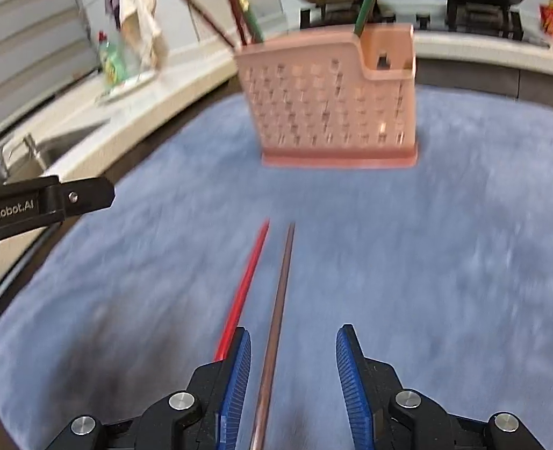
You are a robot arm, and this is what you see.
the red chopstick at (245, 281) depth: 26 centimeters
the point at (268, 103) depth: 35 centimeters
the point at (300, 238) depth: 29 centimeters
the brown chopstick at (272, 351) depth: 21 centimeters
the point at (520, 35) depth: 58 centimeters
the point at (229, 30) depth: 93 centimeters
